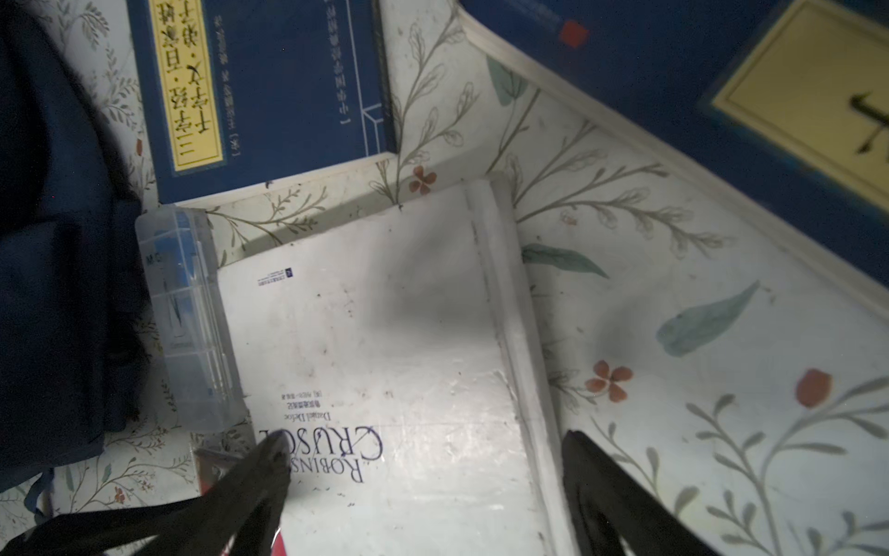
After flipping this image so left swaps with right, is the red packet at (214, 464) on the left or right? right
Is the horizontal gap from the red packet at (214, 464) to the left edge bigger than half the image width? no
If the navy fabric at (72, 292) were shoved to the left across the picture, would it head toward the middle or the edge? the edge
